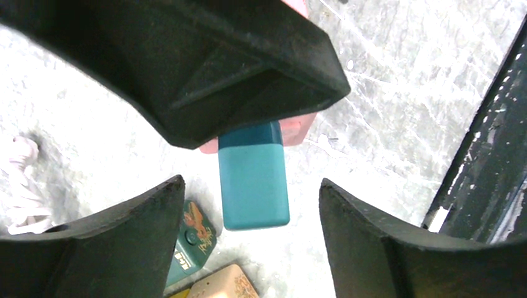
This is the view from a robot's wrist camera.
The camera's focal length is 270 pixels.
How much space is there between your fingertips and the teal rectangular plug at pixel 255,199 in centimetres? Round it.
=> 4 cm
